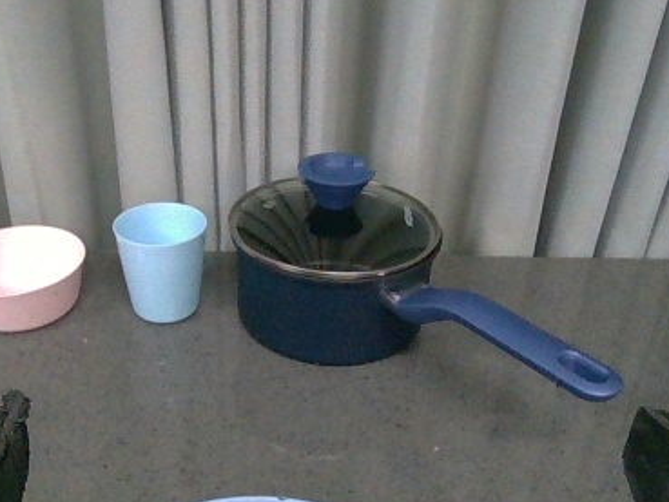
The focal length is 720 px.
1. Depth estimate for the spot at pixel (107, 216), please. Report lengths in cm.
It's roughly 71.3 cm from the lens.
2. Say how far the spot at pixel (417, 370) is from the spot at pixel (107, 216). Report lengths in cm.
Around 35.2 cm.
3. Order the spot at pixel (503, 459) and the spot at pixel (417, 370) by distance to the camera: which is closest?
The spot at pixel (503, 459) is closer.
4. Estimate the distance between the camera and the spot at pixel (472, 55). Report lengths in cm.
Roughly 67.1 cm.
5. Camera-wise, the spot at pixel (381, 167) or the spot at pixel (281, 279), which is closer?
Looks like the spot at pixel (281, 279).
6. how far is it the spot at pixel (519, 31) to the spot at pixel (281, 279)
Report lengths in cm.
They're about 30.8 cm apart.
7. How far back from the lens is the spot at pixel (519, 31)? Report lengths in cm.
It's about 64.1 cm away.
